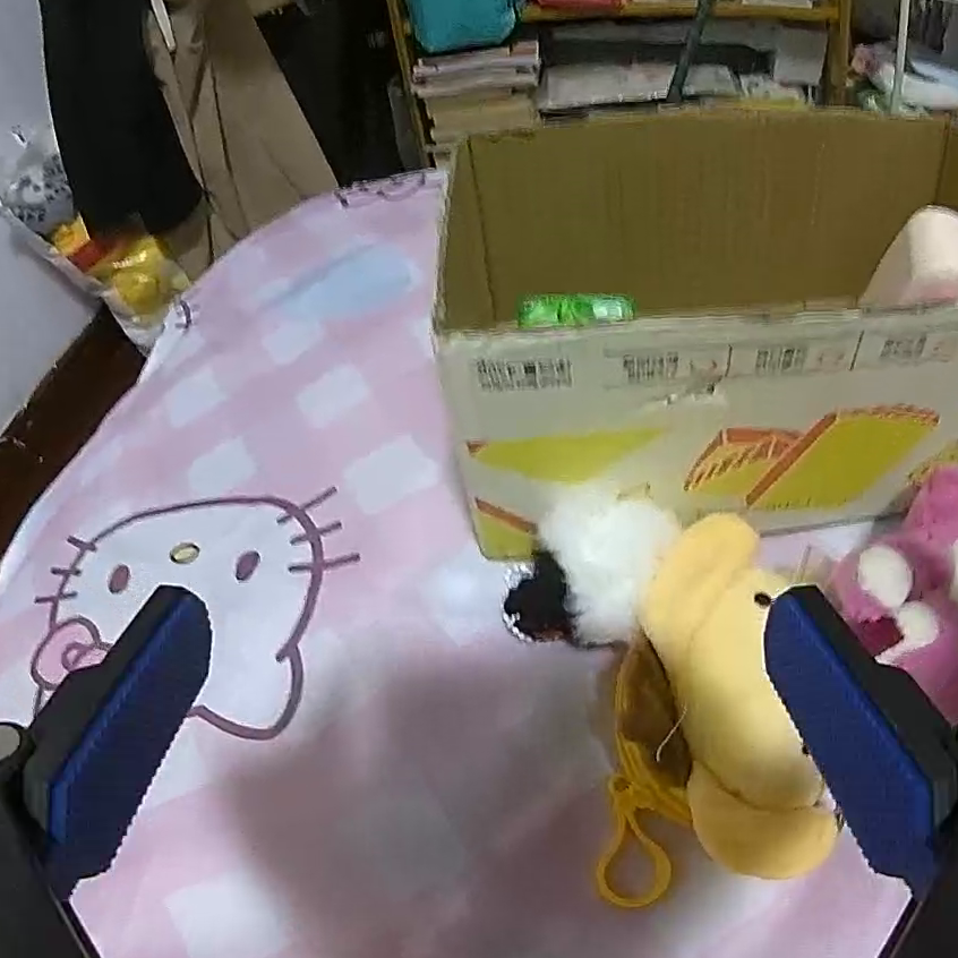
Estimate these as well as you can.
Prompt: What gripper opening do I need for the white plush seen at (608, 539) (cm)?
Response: 3.8

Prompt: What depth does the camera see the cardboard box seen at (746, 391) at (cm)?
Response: 19.7

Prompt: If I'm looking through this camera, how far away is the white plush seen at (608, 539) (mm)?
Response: 213

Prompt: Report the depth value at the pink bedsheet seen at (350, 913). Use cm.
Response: 17.6

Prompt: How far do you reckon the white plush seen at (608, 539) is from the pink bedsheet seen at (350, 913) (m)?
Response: 0.150

